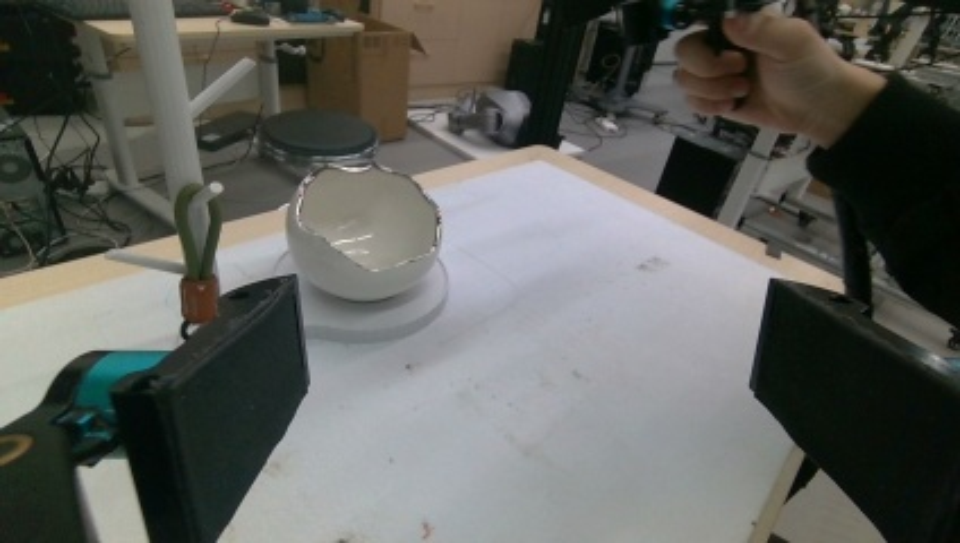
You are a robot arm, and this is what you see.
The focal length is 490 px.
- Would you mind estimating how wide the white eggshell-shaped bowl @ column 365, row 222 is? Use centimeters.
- 13.1 centimeters
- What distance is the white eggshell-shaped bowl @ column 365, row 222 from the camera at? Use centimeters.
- 47.8 centimeters
